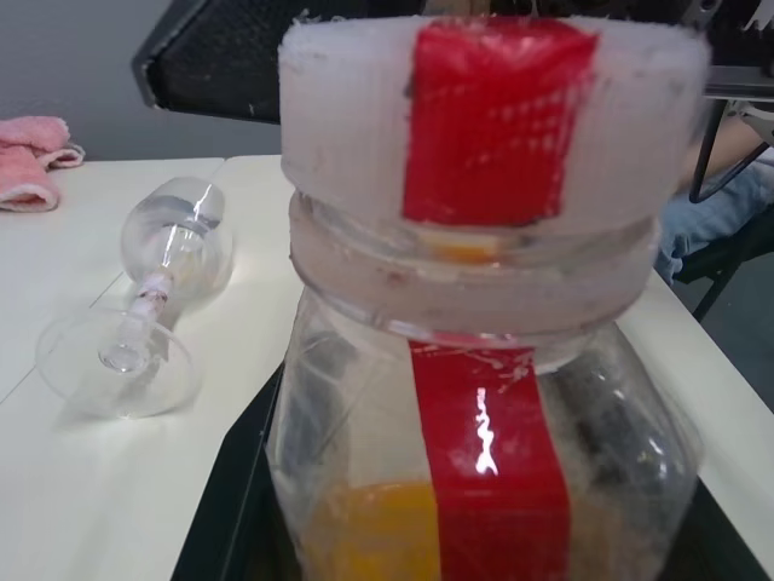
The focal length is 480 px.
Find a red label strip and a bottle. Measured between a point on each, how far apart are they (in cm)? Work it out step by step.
Red label strip: pixel (498, 84), depth ≈ 5.5 cm
Bottle: pixel (472, 188), depth ≈ 6.7 cm
Difference in the image plane ≈ 0.9 cm
Depth difference = 6.7 - 5.5 = 1.2 cm
Distance = √(difference in the image plane² + depth difference²) = √(0.9² + 1.2²) = 1.5 cm
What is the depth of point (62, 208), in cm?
50.3
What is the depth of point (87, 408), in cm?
25.1
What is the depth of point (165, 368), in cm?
26.0
